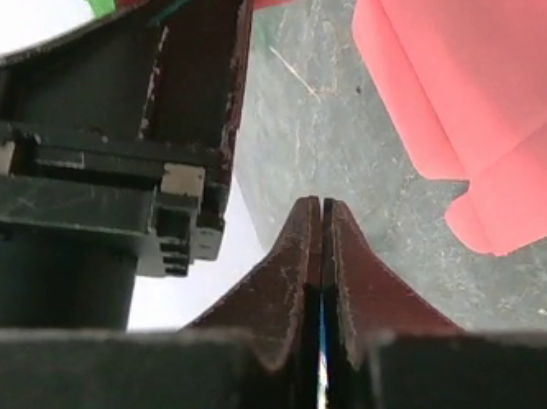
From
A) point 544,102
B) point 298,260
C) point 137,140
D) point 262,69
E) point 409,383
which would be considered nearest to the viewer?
point 409,383

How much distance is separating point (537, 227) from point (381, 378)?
0.149 metres

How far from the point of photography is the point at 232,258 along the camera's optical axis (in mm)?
761

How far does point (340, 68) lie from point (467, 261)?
99mm

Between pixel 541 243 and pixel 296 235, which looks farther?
pixel 541 243

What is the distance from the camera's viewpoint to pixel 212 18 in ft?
0.628

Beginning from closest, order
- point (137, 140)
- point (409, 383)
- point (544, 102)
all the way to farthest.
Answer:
point (409, 383) → point (544, 102) → point (137, 140)

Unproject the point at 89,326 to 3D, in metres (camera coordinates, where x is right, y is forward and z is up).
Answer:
(-0.043, 0.160, -0.028)

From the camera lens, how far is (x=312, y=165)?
37.4 cm

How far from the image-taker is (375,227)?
0.307 metres

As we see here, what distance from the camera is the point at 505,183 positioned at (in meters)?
0.173

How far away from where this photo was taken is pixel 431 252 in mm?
252

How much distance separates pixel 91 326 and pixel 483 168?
4.42 inches

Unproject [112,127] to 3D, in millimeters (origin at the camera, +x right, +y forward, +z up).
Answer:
(-43, 175, 21)

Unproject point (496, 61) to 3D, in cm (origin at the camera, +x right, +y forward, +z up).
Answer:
(5.5, 15.3, 3.5)

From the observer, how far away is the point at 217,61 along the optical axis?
0.185m

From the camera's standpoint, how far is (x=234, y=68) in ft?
0.604

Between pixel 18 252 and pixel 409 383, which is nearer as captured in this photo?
pixel 409 383

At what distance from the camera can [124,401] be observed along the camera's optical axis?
34 millimetres

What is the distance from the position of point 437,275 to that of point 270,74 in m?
0.185

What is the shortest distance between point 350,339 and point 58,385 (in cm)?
4.5

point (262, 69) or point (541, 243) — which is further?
point (262, 69)

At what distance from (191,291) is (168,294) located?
0.026 metres
